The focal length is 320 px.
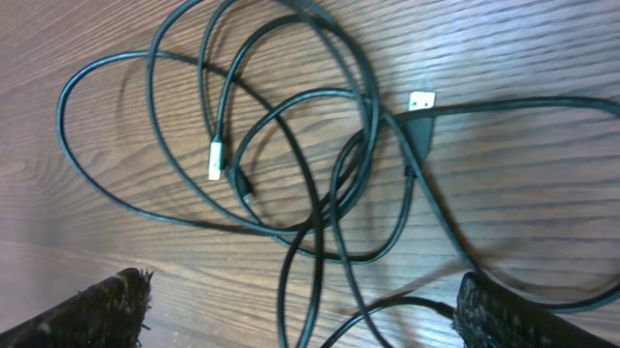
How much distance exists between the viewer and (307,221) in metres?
0.22

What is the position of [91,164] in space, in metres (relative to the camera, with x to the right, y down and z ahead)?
(-0.235, -0.008, 0.340)

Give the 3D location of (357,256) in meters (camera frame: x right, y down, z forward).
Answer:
(0.034, 0.057, 0.212)

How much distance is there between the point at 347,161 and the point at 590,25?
0.13 metres

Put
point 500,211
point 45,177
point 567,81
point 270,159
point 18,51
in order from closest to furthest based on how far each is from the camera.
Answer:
point 567,81 → point 500,211 → point 270,159 → point 18,51 → point 45,177

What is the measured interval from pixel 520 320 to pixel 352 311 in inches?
6.65

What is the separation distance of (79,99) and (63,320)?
0.34 m

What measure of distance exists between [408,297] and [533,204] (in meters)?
0.09

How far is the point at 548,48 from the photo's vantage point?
0.14 meters

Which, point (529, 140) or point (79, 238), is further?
point (79, 238)

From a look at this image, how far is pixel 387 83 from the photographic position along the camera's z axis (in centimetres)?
17.9

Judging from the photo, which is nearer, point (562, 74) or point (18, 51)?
point (562, 74)

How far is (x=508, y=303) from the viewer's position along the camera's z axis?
0.07 meters

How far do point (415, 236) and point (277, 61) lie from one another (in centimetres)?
14.3

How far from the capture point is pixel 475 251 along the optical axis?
0.18 m

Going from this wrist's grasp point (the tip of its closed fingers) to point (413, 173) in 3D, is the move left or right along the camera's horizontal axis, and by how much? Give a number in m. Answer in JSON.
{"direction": "right", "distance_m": 0.061}

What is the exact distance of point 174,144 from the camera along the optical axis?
0.27 meters

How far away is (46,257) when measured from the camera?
44.4 cm

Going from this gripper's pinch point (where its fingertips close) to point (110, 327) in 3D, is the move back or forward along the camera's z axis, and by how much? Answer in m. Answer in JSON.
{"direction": "back", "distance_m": 0.018}

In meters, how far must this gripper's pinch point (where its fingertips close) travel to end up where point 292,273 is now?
0.15

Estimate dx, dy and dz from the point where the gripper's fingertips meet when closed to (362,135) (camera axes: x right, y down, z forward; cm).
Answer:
(3.3, -5.6, 9.0)

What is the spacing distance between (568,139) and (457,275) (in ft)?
0.30

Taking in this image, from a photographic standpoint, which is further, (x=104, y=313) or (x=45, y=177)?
(x=45, y=177)

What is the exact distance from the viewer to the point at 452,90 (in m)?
0.17

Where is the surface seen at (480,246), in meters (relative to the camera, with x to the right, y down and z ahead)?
(0.098, 0.042, 0.175)

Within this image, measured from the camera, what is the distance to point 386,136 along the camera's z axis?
18.6 cm

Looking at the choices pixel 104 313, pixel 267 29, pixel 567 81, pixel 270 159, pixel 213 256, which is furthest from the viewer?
pixel 213 256
